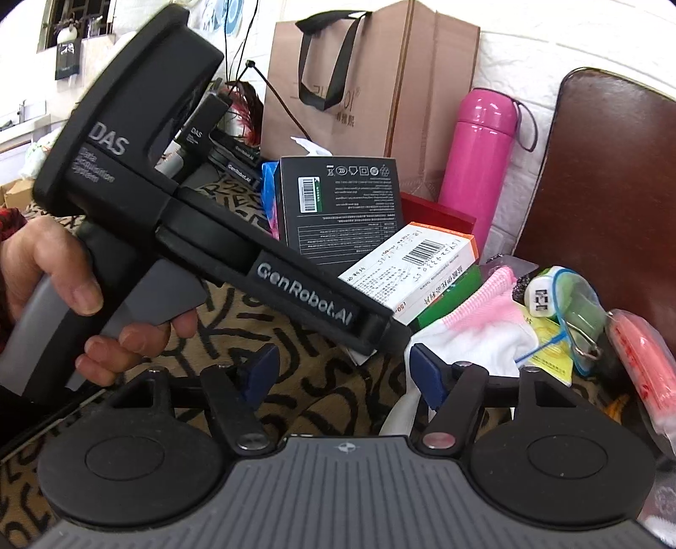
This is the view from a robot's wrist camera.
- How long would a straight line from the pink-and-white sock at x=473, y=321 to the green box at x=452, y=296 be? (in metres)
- Roughly 0.025 meters.
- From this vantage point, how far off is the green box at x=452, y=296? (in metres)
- Roughly 0.202 meters.
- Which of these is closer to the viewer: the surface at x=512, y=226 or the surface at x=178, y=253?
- The surface at x=178, y=253.
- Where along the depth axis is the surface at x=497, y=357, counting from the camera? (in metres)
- Roughly 0.161 meters.
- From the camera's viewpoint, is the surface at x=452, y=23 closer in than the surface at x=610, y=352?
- No.
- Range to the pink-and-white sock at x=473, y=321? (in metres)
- Roughly 0.182 meters.
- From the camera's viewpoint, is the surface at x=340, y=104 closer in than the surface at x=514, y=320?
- No.
